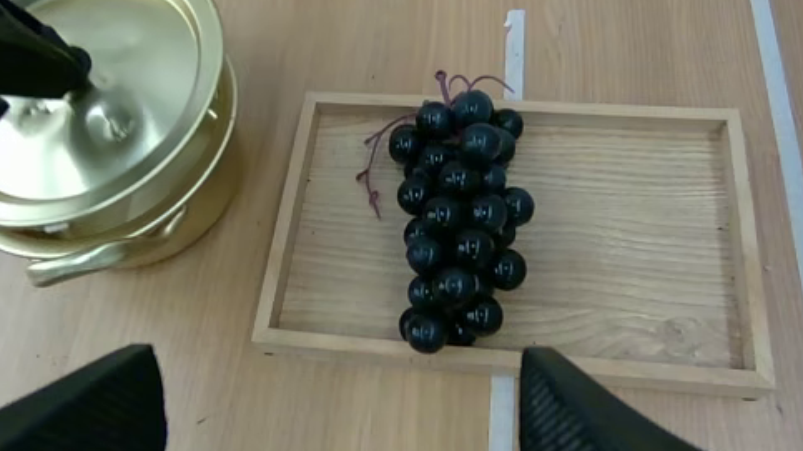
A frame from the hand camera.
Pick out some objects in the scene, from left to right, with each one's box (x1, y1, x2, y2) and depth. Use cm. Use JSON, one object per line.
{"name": "wooden tray", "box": [253, 93, 773, 398], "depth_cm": 35.8}
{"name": "black grape bunch", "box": [357, 72, 535, 353], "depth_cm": 35.1}

